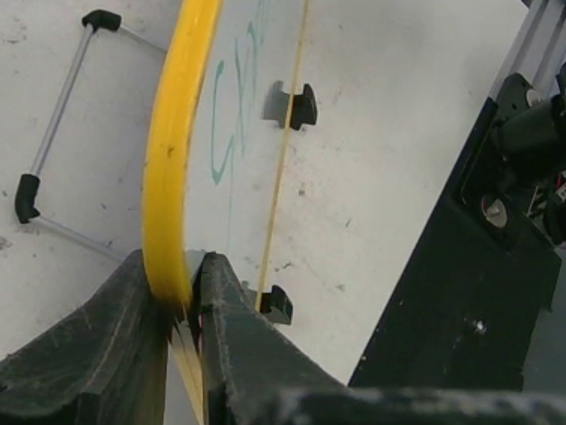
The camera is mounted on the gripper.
### Is the spot at (x=107, y=379) less than 20 centimeters out from the lens? Return a boolean.
True

### Distance of the spot at (x=536, y=23) relative to the spot at (x=27, y=161)? [cm] Tell me briefly.
It's about 59.4 centimeters.

### What's the range from the camera to the spot at (x=45, y=259)? [cm] Tell me briefly.
It's about 33.6 centimeters away.

### Which one is deeper in the image, the spot at (x=27, y=161) or the spot at (x=134, y=388)? Tell me briefly.
The spot at (x=27, y=161) is further away.

